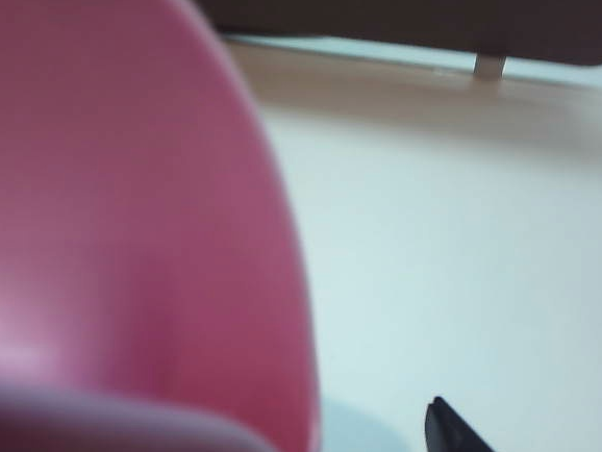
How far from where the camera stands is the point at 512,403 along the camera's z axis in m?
0.225

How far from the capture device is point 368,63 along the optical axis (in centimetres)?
46.4

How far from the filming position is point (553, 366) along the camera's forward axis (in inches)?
9.30

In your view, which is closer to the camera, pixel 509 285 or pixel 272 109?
pixel 509 285

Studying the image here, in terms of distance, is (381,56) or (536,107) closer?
(536,107)

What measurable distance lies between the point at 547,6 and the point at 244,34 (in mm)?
286

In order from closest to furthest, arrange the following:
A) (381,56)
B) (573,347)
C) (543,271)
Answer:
(573,347), (543,271), (381,56)

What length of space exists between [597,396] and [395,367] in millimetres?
95

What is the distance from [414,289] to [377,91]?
0.725ft

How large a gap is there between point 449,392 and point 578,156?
0.218 m

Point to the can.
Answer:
[122,242]

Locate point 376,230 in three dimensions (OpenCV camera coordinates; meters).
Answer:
(0.049, 0.003, 0.309)

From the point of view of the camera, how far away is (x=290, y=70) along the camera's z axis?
1.527ft

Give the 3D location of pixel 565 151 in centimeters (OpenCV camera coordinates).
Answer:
(19.5, -5.5, 35.1)

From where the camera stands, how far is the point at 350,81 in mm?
443

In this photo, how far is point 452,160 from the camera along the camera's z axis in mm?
352

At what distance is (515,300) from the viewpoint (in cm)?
26.4

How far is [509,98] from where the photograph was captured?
1.329 feet
